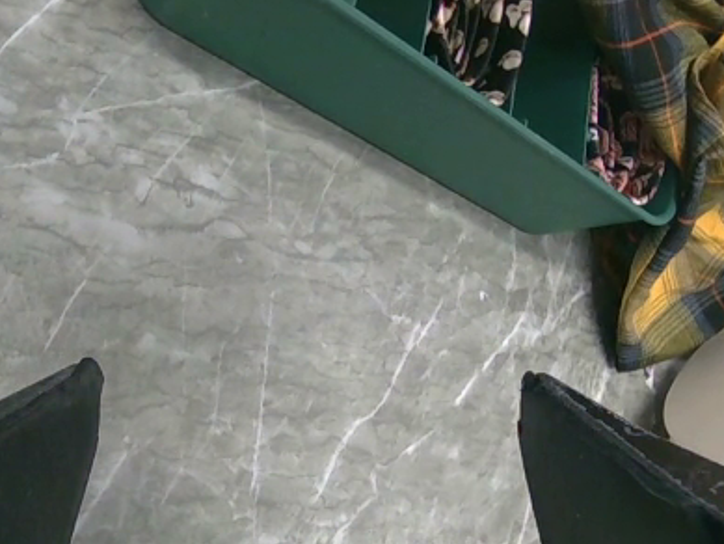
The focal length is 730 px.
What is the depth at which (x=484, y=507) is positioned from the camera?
399mm

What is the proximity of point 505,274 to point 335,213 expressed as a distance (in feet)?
0.419

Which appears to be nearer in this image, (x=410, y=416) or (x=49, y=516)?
(x=49, y=516)

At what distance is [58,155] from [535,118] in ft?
0.873

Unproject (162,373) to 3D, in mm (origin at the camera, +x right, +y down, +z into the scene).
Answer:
(-82, 42, 296)

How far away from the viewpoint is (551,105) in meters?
0.421

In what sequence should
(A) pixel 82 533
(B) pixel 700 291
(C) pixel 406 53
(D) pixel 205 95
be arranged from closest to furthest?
(A) pixel 82 533 < (C) pixel 406 53 < (D) pixel 205 95 < (B) pixel 700 291

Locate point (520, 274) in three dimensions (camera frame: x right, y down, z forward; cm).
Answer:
(9.6, 0.2, 45.0)

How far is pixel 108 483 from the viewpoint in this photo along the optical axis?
27.5 cm

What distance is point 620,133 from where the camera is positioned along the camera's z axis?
0.435 metres

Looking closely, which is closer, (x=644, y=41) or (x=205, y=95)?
(x=205, y=95)

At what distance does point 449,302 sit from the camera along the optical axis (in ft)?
1.337

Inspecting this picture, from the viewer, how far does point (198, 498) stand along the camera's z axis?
0.297 m

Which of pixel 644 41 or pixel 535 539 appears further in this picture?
pixel 535 539

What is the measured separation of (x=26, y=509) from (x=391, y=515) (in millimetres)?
269

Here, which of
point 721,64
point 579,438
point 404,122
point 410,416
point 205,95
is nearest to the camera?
point 579,438

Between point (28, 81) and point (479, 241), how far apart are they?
255 mm

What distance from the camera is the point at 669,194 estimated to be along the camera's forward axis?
1.349 ft

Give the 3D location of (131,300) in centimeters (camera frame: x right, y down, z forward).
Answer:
(-9.4, 1.2, 29.3)

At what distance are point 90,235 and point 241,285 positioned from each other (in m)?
0.070

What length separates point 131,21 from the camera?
312mm

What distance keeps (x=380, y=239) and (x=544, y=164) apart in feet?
0.293

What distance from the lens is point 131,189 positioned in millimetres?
300
